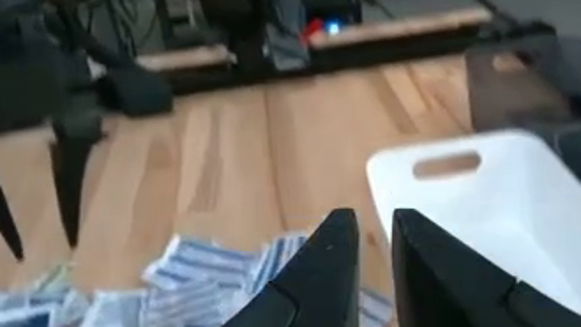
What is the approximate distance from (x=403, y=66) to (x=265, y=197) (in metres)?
0.342

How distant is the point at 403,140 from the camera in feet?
2.027

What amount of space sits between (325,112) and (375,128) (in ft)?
0.257

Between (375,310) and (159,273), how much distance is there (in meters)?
0.178

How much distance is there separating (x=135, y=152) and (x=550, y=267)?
461 mm

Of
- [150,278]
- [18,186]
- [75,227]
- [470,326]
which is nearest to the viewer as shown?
[470,326]

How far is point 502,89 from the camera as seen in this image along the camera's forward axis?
627 mm

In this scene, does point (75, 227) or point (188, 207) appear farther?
point (188, 207)

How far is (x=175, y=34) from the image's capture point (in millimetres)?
2879

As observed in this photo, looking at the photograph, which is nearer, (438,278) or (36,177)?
(438,278)

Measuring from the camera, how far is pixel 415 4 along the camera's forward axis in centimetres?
374.8

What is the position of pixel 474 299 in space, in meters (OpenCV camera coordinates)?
(0.023, 0.017, 0.069)

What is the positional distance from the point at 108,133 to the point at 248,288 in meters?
0.365

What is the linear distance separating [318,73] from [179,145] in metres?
0.236

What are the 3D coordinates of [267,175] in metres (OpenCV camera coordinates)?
(-0.022, 0.012, 0.594)

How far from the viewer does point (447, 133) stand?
616 mm

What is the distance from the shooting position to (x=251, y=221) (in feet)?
1.728

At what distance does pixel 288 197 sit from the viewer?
55.3cm

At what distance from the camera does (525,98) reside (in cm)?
64.1

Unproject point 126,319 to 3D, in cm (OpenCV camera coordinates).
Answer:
(-12.1, 11.5, 43.9)

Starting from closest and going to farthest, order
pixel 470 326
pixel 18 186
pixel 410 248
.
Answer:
1. pixel 470 326
2. pixel 410 248
3. pixel 18 186

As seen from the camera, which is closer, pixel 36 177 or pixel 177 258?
pixel 177 258

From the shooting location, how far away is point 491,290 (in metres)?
0.071
